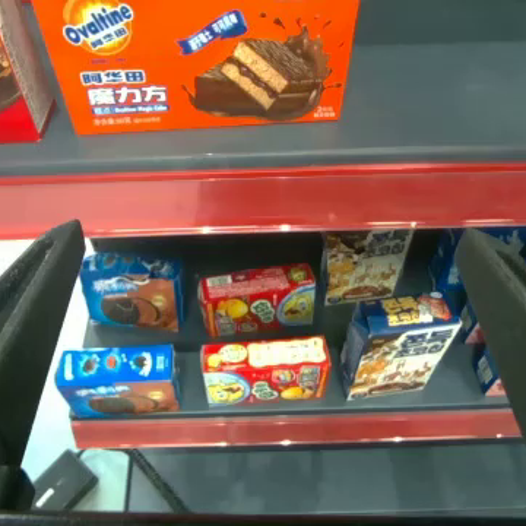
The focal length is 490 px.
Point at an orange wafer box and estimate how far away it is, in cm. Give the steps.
Location: (203, 66)
Edge pixels: (54, 67), (348, 67)
Size in pixels = 348 - 54 = 294 px
True size: about 16.3 cm
Depth = focal length * true size / size in pixels = 490 * 16.3 / 294 = 27.2 cm
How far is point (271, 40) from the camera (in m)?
0.259
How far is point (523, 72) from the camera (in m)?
0.350
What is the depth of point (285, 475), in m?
0.920
